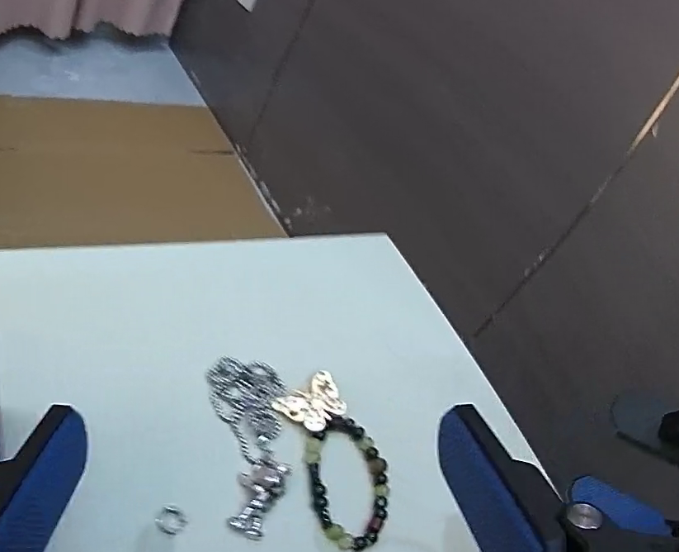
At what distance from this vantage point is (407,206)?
2.760ft

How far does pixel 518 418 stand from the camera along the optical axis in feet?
2.279

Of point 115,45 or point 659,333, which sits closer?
point 659,333

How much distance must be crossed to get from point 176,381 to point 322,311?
116 millimetres

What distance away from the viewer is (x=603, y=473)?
0.587 metres

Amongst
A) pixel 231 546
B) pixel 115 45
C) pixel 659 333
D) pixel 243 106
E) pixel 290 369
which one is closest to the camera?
pixel 231 546

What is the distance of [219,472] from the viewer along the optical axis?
22.2 centimetres

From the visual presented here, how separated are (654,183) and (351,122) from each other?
56.3 cm

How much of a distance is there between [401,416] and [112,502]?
0.577 ft

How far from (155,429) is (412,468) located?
145 millimetres

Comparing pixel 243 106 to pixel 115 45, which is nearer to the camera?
pixel 243 106

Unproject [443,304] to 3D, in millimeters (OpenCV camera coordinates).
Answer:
(166, 45, 796)

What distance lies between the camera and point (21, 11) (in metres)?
1.053

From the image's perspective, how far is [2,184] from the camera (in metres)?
0.808

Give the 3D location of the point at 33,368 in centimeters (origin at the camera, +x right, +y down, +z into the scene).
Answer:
(-14.3, 4.5, 20.6)

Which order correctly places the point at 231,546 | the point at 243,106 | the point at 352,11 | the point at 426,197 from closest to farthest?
the point at 231,546 → the point at 426,197 → the point at 352,11 → the point at 243,106

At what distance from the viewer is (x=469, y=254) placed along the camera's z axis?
753 mm

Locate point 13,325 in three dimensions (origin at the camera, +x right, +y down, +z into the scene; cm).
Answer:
(-16.1, 2.5, 21.5)

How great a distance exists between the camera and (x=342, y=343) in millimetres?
319

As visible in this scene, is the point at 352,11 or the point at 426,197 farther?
the point at 352,11

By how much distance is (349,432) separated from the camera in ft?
0.899

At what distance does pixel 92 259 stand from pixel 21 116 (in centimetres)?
96.8

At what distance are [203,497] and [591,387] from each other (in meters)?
0.566
